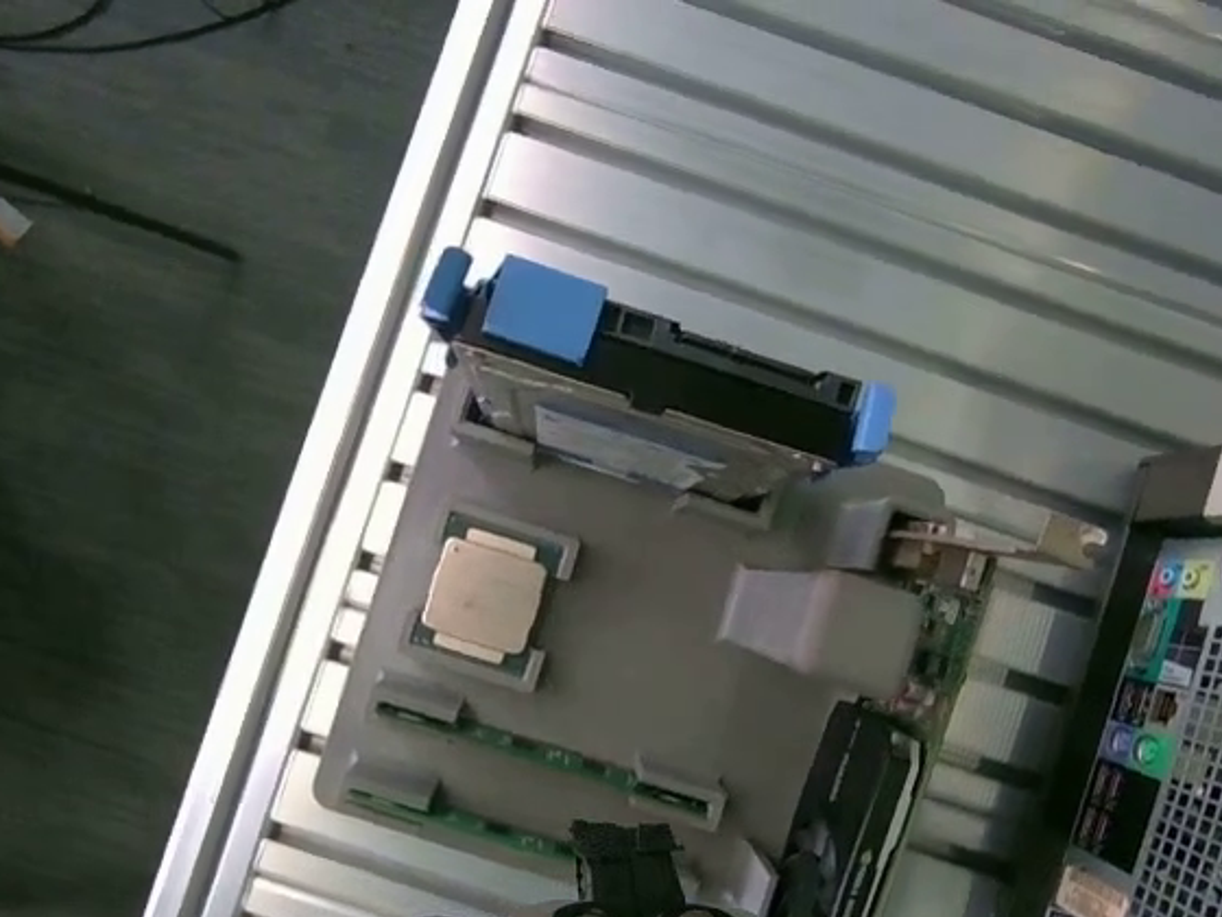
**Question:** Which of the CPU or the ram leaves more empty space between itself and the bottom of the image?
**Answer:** the CPU

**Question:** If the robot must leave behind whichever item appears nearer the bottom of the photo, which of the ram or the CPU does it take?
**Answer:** the CPU

